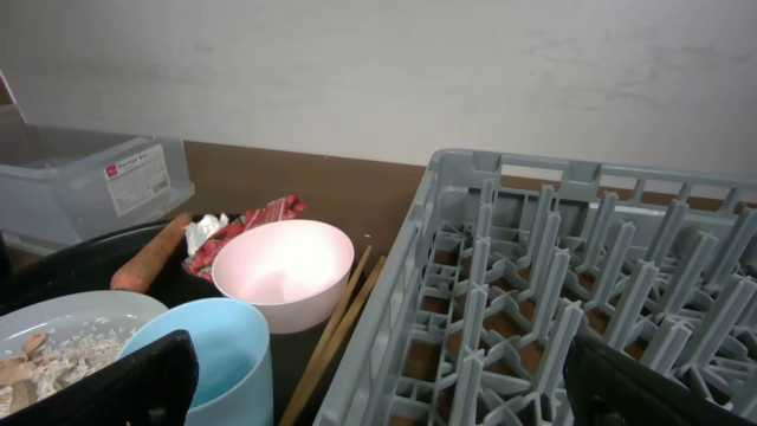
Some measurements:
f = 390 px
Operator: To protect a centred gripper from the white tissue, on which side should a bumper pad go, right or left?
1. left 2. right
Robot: 1. left
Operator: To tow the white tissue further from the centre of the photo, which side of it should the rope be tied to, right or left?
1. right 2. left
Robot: 2. left
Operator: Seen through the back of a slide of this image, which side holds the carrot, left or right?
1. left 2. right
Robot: 2. right
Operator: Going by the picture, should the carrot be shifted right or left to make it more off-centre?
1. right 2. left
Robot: 2. left
